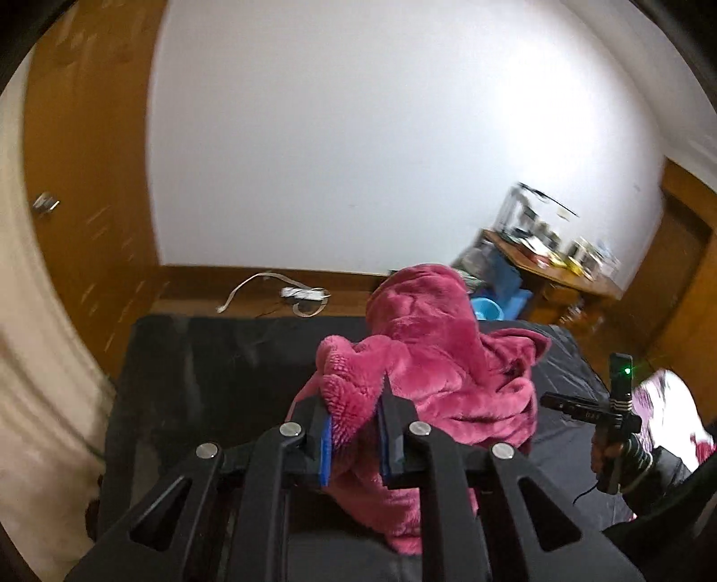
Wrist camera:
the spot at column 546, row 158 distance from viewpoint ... 133.8 centimetres
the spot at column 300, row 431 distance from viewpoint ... 7.7 centimetres
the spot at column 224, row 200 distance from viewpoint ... 119.0 centimetres
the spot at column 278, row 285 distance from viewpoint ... 157.6 centimetres
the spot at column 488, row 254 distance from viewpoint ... 157.6 centimetres
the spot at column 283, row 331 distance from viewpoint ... 46.7 centimetres
